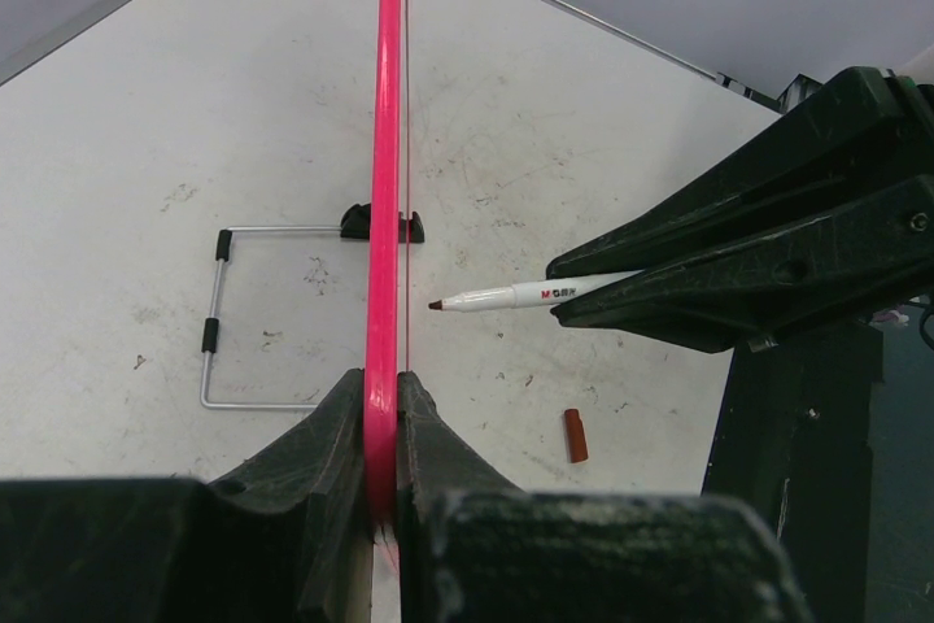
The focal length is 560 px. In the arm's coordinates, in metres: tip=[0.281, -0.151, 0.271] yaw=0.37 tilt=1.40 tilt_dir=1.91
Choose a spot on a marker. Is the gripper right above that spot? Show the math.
Marker: pixel (541, 292)
Going straight down, the gripper lands at: (330, 533)
Gap right in the picture ≈ 0.063 m
Gap up in the picture ≈ 0.056 m
Picture right, in the arm's axes = (cos(yaw), sin(yaw)) = (cos(0.37), sin(0.37)) = (0.932, 0.362)
Picture up, in the arm's axes = (-sin(yaw), cos(yaw)) = (-0.362, 0.932)
Move = gap right × picture right + gap up × picture up = 0.063 × (0.932, 0.362) + 0.056 × (-0.362, 0.932) = (0.038, 0.075) m
New position = tip + move = (0.281, -0.151) + (0.038, 0.075) = (0.319, -0.076) m
Distance to move = √(0.038² + 0.075²) = 0.084 m
Lined up (within 0.02 m)? 0.084 ≥ 0.02, so no
